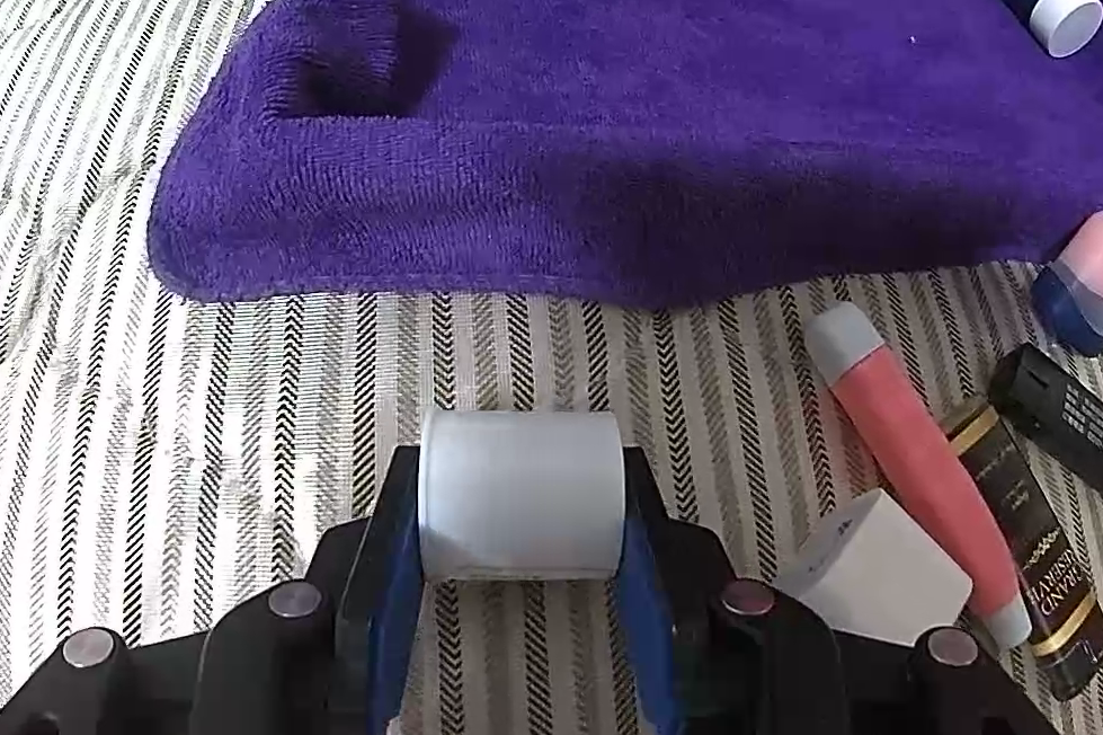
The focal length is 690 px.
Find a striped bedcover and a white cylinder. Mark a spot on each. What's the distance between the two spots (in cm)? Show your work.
Striped bedcover: pixel (87, 446), depth: about 12.4 cm
White cylinder: pixel (518, 497), depth: about 9.9 cm
Gap in the image plane: about 9.1 cm
Depth gap = 12.4 - 9.9 = 2.5 cm
Total distance = sqrt(gap in the image plane^2 + depth gap^2) = sqrt(9.1^2 + 2.5^2) = 9.4 cm
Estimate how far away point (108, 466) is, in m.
0.122
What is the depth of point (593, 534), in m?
0.099
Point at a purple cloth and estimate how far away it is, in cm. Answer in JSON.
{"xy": [756, 70], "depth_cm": 18.4}
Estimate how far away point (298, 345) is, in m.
0.139
